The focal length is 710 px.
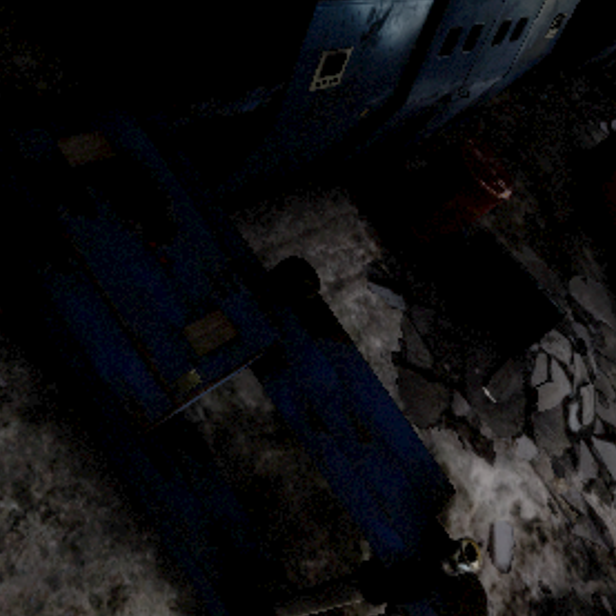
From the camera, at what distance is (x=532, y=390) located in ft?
21.2

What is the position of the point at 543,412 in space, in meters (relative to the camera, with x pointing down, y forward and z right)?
(0.95, 6.56, 2.16)

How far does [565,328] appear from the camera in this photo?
24.3 feet

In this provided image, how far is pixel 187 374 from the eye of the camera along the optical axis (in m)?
2.30

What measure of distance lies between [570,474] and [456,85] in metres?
3.60

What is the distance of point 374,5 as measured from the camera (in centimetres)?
427

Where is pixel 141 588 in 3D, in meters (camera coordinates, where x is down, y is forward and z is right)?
(1.42, 3.66, -0.85)

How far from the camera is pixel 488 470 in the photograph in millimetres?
5792

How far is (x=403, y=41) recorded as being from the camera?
16.0 feet

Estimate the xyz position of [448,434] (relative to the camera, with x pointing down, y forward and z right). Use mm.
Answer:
(994, 5671, 1112)

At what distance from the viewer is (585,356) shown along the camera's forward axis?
715 centimetres

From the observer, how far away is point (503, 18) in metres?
5.88

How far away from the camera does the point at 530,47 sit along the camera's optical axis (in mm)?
7288

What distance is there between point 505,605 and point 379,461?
10.3ft
